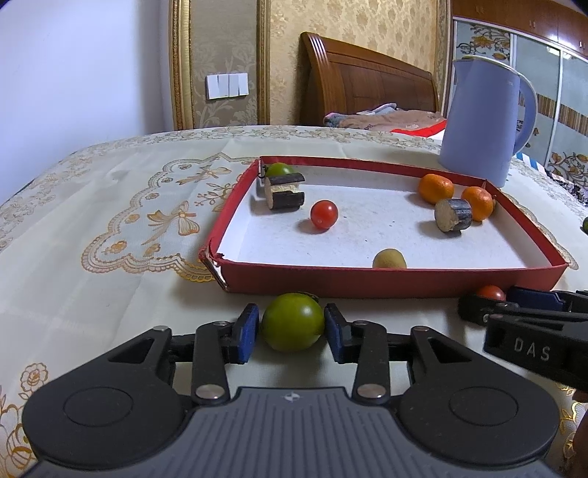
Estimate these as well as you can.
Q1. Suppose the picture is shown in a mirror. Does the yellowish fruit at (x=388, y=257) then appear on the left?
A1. yes

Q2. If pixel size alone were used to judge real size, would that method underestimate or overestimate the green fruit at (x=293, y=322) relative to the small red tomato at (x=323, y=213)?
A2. overestimate

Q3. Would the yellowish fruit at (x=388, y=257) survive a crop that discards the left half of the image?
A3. yes

